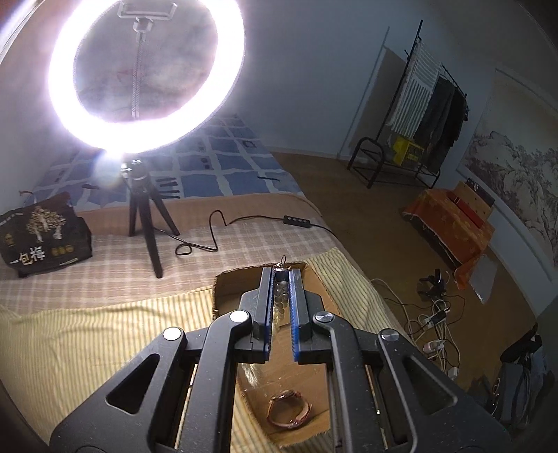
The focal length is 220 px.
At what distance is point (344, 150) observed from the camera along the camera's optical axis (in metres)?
2.083

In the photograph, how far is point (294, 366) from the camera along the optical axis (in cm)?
27.0

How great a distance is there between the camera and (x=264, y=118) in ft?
5.153

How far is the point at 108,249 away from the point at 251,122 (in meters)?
1.482

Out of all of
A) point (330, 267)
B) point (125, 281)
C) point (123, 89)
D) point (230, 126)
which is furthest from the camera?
point (230, 126)

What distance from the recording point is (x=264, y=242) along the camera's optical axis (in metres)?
0.468

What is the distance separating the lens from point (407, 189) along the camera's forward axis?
6.861ft

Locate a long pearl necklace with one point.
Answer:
(280, 296)

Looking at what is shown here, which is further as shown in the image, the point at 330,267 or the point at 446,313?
the point at 446,313

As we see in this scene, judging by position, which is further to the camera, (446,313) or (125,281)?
(446,313)

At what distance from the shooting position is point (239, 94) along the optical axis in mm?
1356

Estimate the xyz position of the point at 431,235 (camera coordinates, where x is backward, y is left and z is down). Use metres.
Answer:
(-1.321, -1.138, 0.114)

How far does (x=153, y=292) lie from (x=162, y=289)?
1.8cm

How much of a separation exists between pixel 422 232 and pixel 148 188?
1715mm

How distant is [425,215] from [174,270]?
1.632 meters

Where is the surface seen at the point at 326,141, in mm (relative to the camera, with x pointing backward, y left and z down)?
(-1943, -453, -753)

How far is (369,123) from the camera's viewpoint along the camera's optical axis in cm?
195.1

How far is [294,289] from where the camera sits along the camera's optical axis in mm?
101
